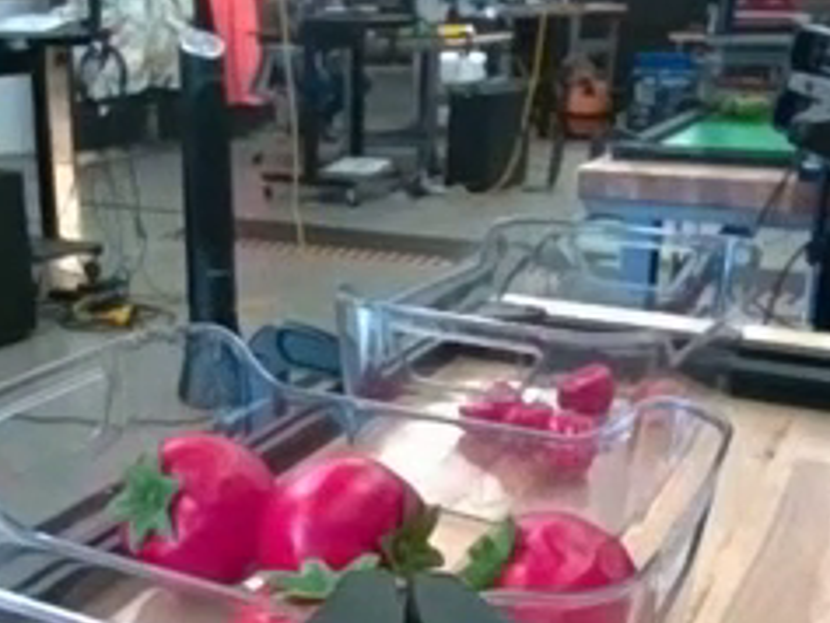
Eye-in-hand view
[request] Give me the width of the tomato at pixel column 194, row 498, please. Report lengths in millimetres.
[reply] Side to side, the width of the tomato at pixel column 194, row 498 is about 57 millimetres.
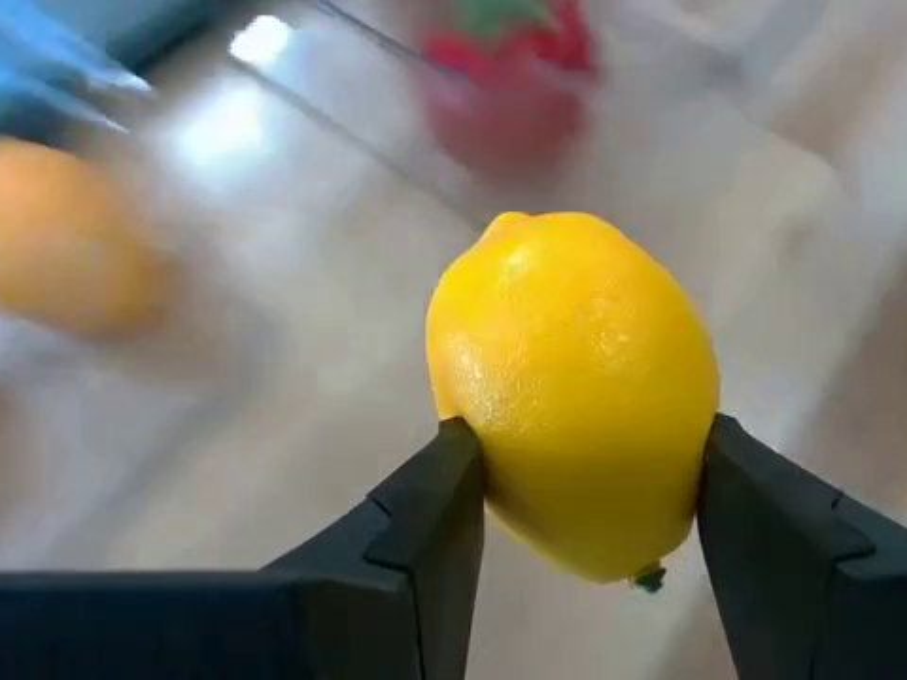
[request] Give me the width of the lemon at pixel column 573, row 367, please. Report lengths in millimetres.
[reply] Side to side, the width of the lemon at pixel column 573, row 367 is about 59 millimetres.
